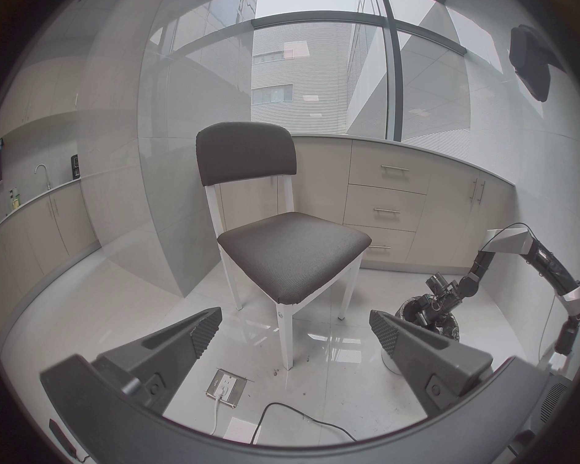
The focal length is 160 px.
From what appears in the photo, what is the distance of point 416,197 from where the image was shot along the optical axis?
701 mm

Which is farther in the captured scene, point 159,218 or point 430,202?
point 430,202

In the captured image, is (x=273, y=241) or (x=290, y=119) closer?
(x=273, y=241)

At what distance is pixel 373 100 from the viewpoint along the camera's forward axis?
93.5 cm

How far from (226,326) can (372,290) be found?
2.648 ft

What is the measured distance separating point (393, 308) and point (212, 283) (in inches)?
40.94

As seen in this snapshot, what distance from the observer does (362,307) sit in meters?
0.74

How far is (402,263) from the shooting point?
881 millimetres

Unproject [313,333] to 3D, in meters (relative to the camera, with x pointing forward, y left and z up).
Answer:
(0.617, -0.103, -0.445)

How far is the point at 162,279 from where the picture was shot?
724 mm

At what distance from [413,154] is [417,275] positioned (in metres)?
0.81

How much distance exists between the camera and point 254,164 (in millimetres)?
521

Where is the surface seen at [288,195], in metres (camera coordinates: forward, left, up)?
(0.703, 0.006, 0.164)

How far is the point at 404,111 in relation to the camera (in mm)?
842

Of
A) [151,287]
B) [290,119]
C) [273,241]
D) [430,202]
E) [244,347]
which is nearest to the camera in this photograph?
[273,241]

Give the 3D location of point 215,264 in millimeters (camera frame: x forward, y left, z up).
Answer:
(1036, 517, -224)

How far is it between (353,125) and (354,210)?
0.79m

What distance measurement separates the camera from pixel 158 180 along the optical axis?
0.54m

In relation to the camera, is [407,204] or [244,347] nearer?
[244,347]

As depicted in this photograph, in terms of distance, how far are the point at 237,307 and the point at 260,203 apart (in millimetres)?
584

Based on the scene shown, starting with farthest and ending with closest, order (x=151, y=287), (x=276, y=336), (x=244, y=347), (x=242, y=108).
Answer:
(x=242, y=108) > (x=151, y=287) > (x=276, y=336) > (x=244, y=347)

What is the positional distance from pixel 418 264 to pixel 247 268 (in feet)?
3.54

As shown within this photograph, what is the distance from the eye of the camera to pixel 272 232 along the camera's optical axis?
495 mm
